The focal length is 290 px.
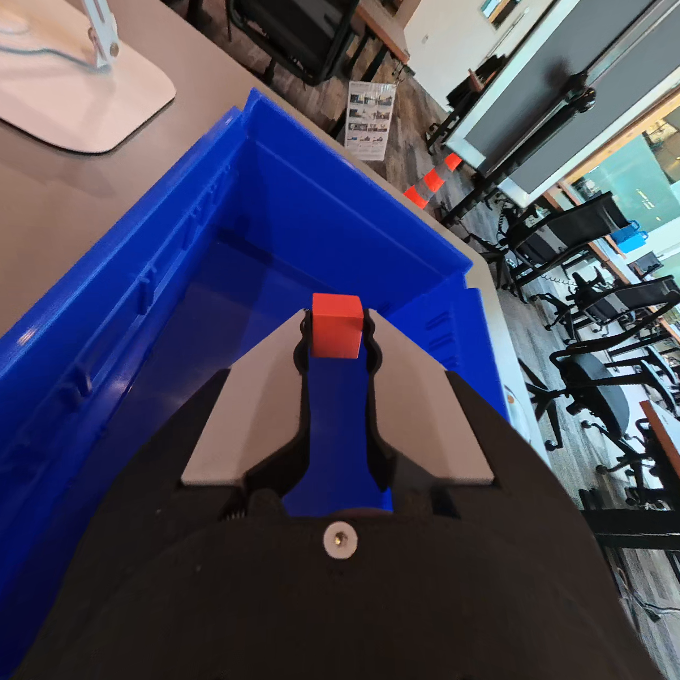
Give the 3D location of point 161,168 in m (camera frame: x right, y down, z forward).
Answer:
(-0.148, -0.142, 0.241)

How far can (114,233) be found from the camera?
0.303ft

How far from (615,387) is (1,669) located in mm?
2386

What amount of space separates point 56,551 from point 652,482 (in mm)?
3738

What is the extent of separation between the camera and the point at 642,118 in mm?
3961

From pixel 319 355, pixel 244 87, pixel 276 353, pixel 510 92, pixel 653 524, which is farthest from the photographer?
pixel 653 524

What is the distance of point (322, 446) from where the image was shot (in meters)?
0.21

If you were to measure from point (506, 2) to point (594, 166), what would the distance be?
2.81m

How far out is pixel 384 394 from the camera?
8.5 centimetres

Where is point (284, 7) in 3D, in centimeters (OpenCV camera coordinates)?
(-24.2, -142.9, 125.5)

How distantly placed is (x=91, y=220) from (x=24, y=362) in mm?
171

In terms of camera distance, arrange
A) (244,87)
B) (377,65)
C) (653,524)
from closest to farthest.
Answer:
(244,87) → (653,524) → (377,65)

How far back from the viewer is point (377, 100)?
1803 millimetres

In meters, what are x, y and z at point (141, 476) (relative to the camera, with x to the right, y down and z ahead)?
(-0.043, 0.030, 0.063)

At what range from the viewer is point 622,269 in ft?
9.13

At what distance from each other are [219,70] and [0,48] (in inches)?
8.62

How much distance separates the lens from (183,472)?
64mm

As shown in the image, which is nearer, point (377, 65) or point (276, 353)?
point (276, 353)

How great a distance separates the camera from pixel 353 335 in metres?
0.14

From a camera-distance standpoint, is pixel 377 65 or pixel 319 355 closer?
pixel 319 355

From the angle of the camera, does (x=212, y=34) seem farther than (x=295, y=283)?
Yes

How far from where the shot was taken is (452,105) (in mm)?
4069

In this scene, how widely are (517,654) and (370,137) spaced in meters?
2.39
